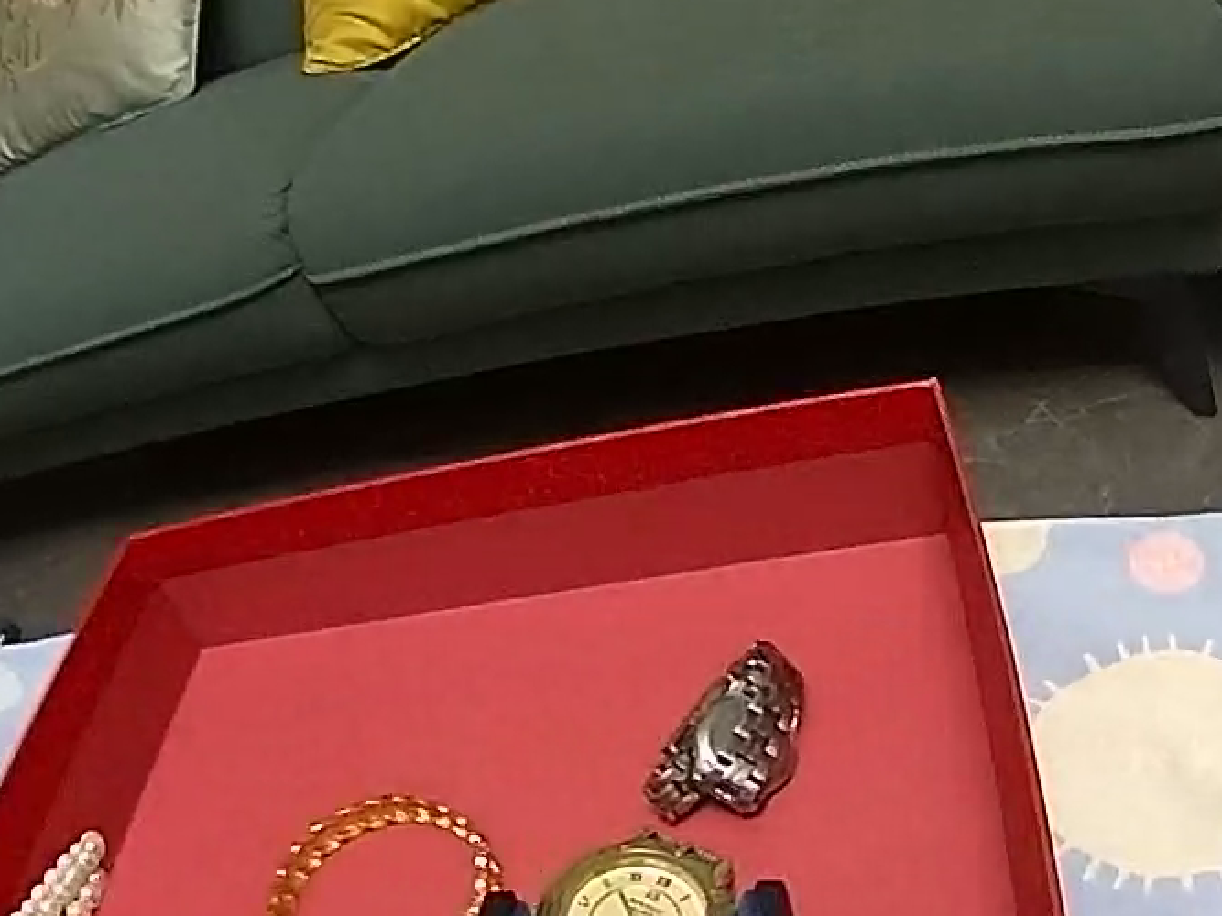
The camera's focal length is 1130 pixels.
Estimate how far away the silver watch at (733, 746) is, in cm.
25.5
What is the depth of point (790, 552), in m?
0.303
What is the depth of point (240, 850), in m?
0.282
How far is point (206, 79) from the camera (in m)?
1.154
